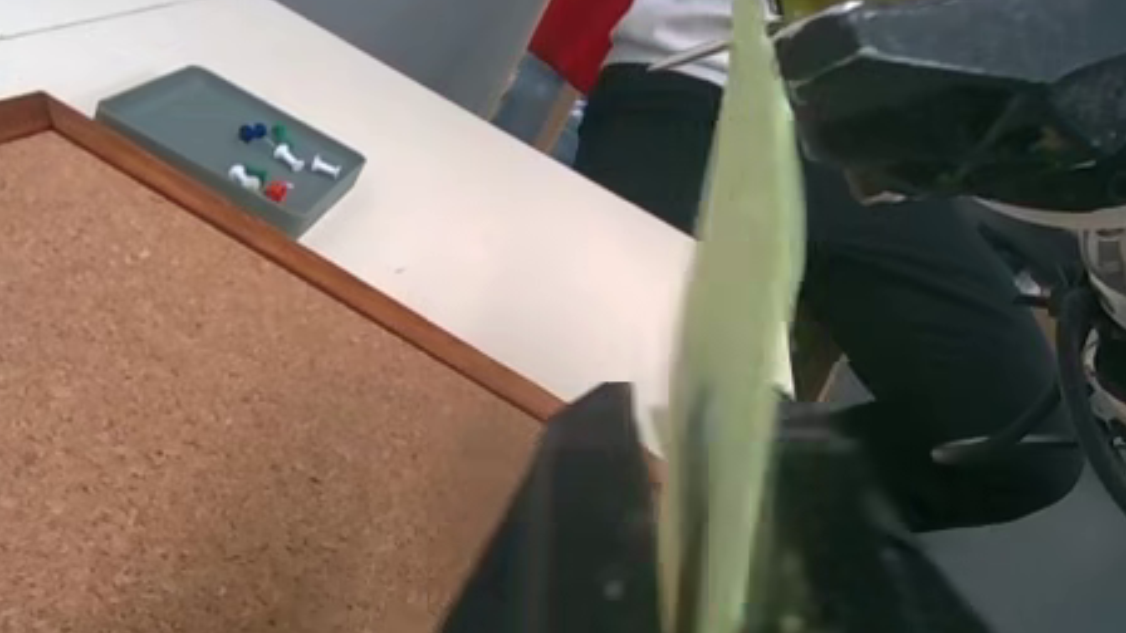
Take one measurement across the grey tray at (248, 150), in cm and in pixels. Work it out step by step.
Physical size ~ 9.6 cm
Endpoints: (134, 85), (337, 201)
Size in pixels = sqrt((337 - 134)**2 + (201 - 85)**2) = 234 px
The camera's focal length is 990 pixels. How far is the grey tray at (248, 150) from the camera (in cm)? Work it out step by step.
Depth = focal length * physical size / size in pixels = 990 * 9.6 / 234 = 40.6 cm
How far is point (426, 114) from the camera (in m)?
0.59
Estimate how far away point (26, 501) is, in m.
0.21
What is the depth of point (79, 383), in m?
0.25
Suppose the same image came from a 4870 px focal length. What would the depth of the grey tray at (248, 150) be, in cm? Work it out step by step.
Depth = focal length * physical size / size in pixels = 4870 * 9.6 / 234 = 199.8 cm
